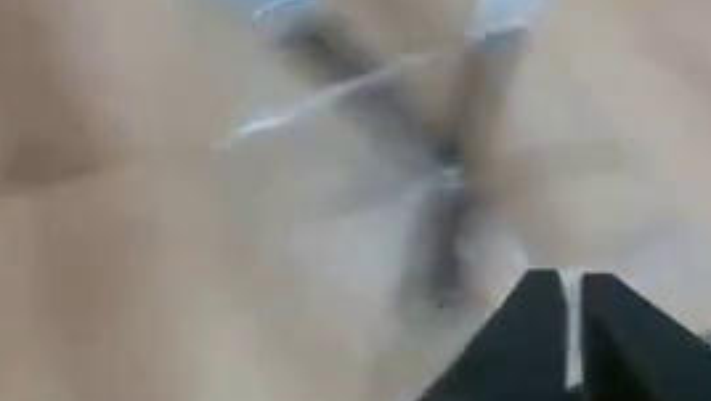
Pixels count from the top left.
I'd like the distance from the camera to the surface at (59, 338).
25.3 cm
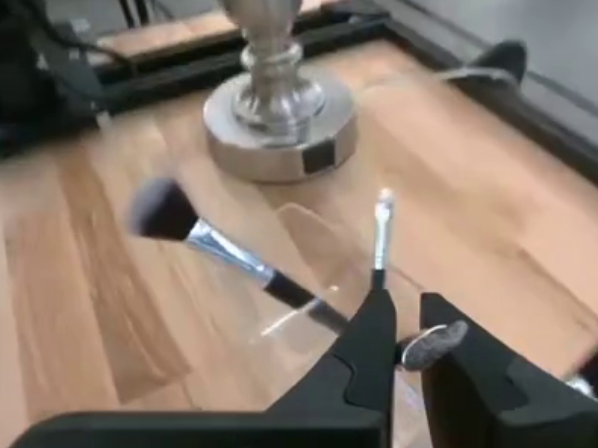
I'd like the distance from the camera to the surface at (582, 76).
203.4 cm
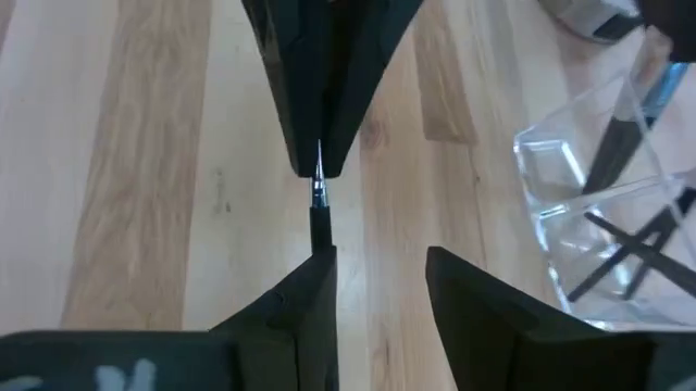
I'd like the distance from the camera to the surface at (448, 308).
8.7 cm
